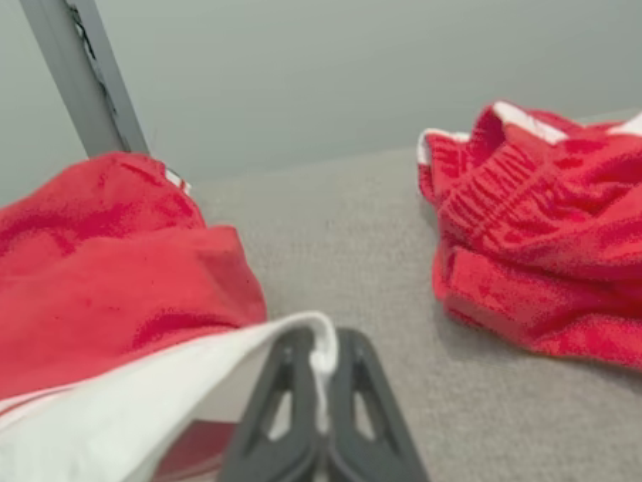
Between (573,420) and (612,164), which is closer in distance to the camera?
(573,420)

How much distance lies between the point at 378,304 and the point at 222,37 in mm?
452

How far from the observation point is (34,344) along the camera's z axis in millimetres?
202

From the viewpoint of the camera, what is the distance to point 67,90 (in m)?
0.69

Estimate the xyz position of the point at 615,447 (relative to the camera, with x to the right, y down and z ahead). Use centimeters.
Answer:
(8.6, 6.0, 19.7)

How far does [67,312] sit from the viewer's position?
20.5cm

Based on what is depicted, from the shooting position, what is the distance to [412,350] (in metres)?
0.24

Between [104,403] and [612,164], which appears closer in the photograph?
[104,403]

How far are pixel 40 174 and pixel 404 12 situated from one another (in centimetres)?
39.9

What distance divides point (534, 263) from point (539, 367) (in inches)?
1.42

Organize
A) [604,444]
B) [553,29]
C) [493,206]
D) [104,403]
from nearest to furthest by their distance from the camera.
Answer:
1. [104,403]
2. [604,444]
3. [493,206]
4. [553,29]

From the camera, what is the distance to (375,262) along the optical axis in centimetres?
29.6

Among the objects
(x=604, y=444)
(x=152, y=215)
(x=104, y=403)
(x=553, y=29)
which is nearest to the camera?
(x=104, y=403)

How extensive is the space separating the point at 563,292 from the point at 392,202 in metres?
0.13

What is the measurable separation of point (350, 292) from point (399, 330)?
0.109 feet

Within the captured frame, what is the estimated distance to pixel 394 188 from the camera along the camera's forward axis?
357 millimetres

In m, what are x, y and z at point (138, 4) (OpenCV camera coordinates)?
(-0.162, -0.207, 0.642)

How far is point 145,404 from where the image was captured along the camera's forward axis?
121 millimetres

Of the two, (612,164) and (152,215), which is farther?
(152,215)

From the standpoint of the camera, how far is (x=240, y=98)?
2.251ft

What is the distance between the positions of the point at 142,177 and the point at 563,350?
212mm

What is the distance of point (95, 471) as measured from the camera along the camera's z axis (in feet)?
0.39

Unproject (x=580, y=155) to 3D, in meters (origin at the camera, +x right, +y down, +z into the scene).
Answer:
(0.097, -0.031, 0.262)
